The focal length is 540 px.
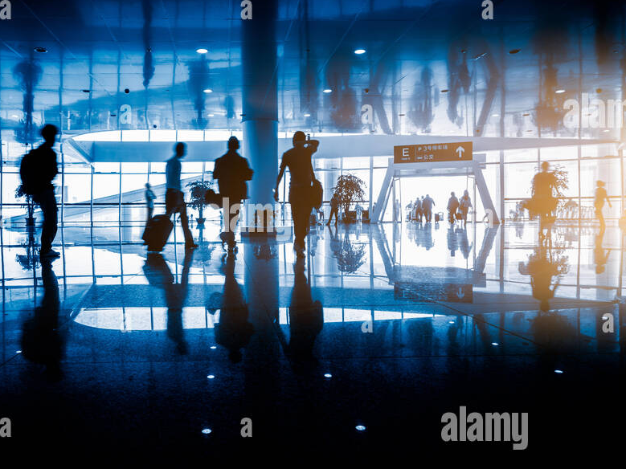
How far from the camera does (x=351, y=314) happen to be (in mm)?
3717

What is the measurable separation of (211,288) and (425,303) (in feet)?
6.35

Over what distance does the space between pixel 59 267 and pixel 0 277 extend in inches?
55.3

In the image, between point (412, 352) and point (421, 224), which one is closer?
point (412, 352)

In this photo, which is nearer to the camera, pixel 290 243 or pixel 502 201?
pixel 290 243

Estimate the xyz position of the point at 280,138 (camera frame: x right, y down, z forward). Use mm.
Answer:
(-1974, -5628, 31958)

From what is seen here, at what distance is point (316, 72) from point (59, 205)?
21629mm

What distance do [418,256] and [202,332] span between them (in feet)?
20.3

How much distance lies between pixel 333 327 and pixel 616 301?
2.46 metres

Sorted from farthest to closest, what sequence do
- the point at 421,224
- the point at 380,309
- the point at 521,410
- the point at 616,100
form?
the point at 421,224 > the point at 616,100 > the point at 380,309 > the point at 521,410

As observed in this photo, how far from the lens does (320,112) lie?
61.3 feet

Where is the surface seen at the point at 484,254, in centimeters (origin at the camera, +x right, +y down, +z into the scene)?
(269, 34, 896)

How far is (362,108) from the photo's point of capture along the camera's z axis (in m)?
18.6

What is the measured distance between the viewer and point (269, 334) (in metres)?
3.04

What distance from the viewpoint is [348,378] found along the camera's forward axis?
2.28 meters

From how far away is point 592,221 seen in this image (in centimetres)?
3492

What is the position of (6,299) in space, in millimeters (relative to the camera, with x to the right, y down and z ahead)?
(-2524, 539, 4135)

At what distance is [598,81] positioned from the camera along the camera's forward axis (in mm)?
15594

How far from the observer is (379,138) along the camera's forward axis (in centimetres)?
3461

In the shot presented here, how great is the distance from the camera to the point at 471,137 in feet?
107

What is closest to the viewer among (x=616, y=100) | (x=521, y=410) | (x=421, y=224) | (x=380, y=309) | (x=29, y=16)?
(x=521, y=410)

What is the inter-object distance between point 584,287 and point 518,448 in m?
3.91
